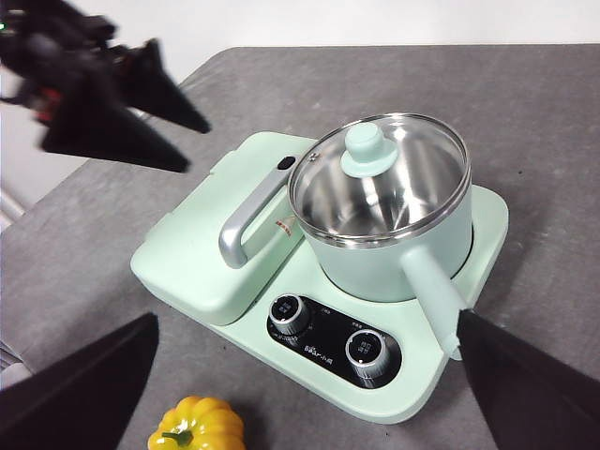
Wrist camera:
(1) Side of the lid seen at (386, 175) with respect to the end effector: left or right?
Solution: Right.
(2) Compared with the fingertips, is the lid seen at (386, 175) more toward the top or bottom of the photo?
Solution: The lid seen at (386, 175) is closer to the top edge than the fingertips.
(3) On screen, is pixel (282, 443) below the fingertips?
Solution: Yes.
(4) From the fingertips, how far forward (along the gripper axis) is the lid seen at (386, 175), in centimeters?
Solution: I'd say 23.4cm.
